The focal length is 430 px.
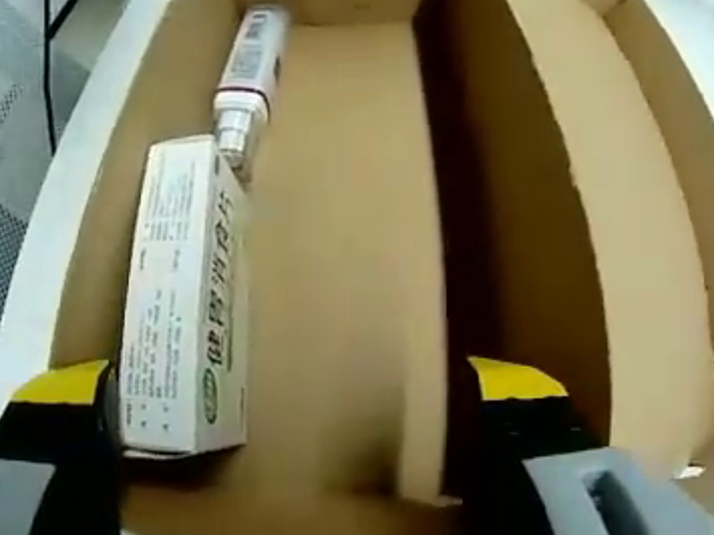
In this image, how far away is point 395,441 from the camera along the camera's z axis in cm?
17.2

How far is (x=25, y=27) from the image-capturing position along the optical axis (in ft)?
0.667

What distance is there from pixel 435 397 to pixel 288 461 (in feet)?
0.222

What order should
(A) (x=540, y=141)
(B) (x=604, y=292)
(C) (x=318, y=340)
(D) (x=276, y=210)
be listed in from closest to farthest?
(B) (x=604, y=292)
(A) (x=540, y=141)
(C) (x=318, y=340)
(D) (x=276, y=210)

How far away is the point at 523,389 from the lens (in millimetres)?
104

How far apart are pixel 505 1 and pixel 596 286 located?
0.124 meters

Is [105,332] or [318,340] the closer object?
[105,332]

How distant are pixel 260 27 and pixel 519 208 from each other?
0.604 ft

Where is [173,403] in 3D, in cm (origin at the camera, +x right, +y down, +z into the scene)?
(-5.3, 4.4, 11.7)

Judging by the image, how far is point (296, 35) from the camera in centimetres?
25.4

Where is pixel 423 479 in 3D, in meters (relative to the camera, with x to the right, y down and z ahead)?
(0.031, 0.092, 0.166)

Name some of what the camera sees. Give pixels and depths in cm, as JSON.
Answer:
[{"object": "slim tube", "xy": [244, 69], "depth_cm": 20.8}, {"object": "open brown cardboard shoe box", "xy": [447, 169], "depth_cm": 21.7}, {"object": "white carton", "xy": [184, 302], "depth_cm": 13.0}]

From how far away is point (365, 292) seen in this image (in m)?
0.196

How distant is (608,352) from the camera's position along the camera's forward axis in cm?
9.9

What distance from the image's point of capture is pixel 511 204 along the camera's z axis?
0.164 meters

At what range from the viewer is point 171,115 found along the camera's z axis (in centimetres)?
16.6

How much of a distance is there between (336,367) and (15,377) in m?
0.180

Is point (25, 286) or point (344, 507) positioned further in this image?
point (25, 286)
